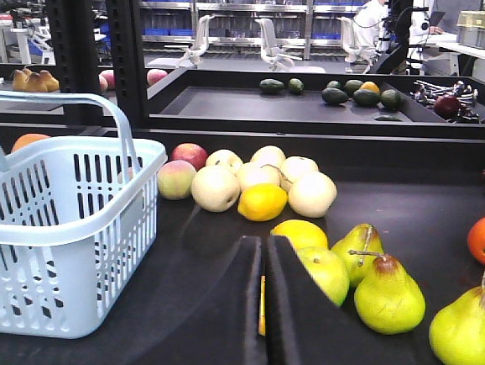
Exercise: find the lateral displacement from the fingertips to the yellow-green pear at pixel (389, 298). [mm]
Right: 140 mm
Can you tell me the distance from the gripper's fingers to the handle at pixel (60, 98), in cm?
41.2 cm
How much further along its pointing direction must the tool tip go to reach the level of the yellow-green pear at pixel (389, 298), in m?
0.264 m
